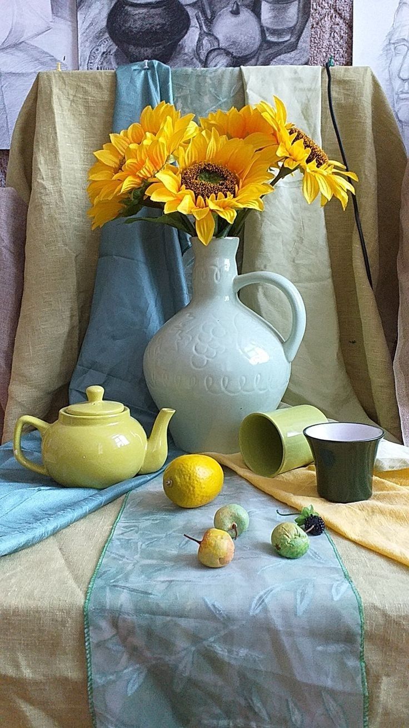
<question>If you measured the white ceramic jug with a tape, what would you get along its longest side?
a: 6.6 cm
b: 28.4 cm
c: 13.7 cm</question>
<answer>b</answer>
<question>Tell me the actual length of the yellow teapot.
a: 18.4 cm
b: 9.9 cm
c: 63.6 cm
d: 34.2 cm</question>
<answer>a</answer>
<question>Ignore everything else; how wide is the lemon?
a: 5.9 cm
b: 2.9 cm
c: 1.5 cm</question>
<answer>a</answer>
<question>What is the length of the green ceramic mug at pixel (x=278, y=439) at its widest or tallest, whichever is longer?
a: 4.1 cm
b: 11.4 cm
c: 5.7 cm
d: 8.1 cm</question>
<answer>b</answer>
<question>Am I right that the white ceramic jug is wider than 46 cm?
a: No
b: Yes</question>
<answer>a</answer>
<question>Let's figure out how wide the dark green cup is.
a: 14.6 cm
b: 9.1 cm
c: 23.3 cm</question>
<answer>b</answer>
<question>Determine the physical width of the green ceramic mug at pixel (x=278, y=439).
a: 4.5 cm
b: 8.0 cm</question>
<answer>b</answer>
